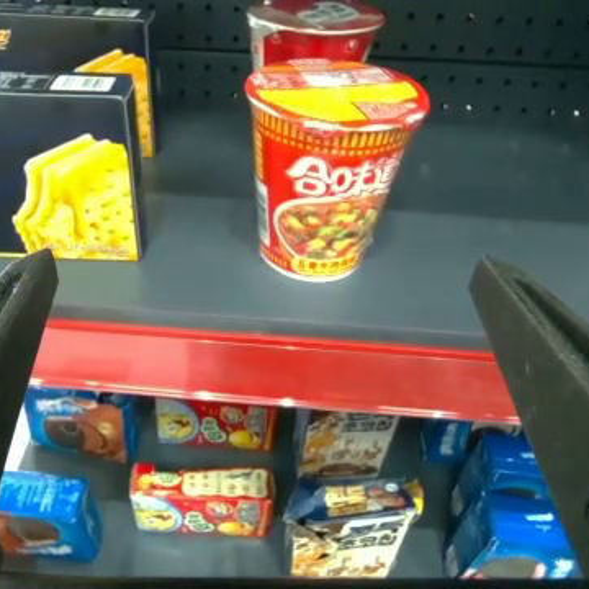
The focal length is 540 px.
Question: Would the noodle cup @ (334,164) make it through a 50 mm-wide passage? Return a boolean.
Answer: false

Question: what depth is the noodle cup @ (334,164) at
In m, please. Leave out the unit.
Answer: 0.250

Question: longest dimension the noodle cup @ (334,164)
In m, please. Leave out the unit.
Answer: 0.112

